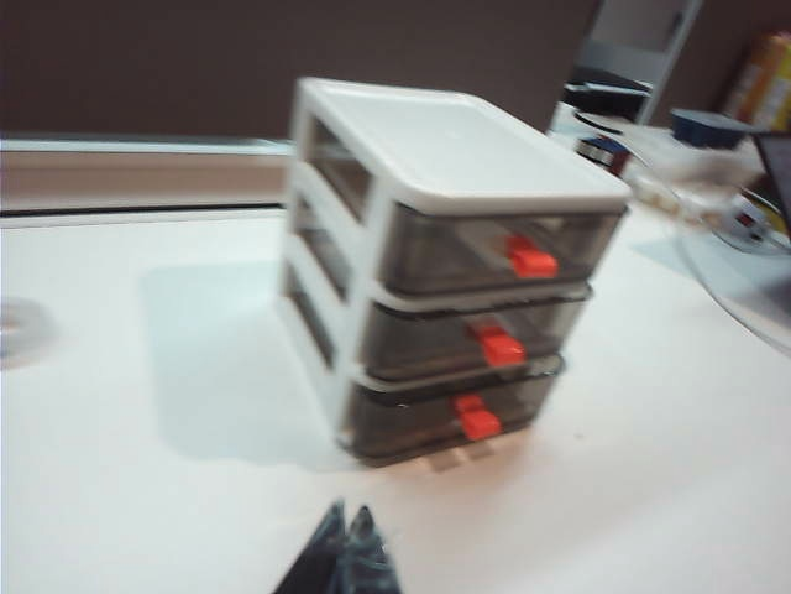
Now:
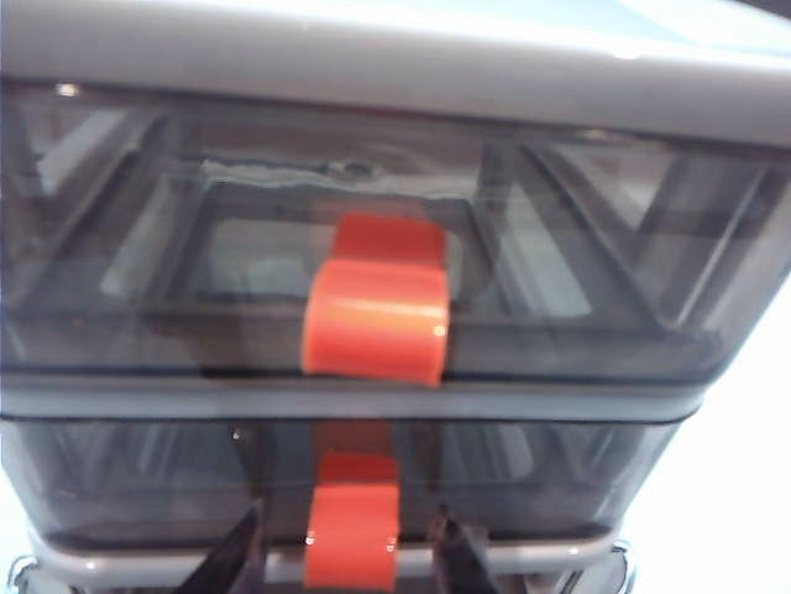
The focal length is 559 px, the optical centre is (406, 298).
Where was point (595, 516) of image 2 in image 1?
[553, 333]
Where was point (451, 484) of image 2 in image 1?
[514, 325]
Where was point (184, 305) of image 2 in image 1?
[467, 266]
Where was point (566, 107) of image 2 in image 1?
[564, 203]
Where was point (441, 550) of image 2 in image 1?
on the gripper
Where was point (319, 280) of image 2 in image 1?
[516, 252]
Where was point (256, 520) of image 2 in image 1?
on the gripper
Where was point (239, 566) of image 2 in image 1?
on the gripper
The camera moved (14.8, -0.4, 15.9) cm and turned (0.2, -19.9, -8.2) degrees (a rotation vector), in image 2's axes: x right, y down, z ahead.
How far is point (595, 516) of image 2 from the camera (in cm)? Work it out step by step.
Same point in image 1: (553, 333)
Lens distortion: small
Without the rotation = (553, 333) rotated by (-0.2, 19.9, 8.2) degrees = (783, 381)
Parallax in x = 783 - 595 = 188 px
Pixels from centre = 783 - 406 = 377 px
Depth = (focal length × move right - pixels from centre × move ahead) / parallax = (559 × 14.8 - 377 × 15.9) / 188 = (8273.2 - 5994.3) / 188 = 2278.9 / 188 = 12.1 cm
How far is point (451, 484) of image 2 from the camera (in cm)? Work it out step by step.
Same point in image 1: (514, 325)
Lens distortion: small
Without the rotation = (514, 325) rotated by (-0.2, 19.9, 8.2) degrees = (733, 364)
Parallax in x = 733 - 451 = 282 px
Pixels from centre = 733 - 406 = 327 px
Depth = (focal length × move right - pixels from centre × move ahead) / parallax = (559 × 14.8 - 327 × 15.9) / 282 = (8273.2 - 5199.3) / 282 = 3073.9 / 282 = 10.9 cm
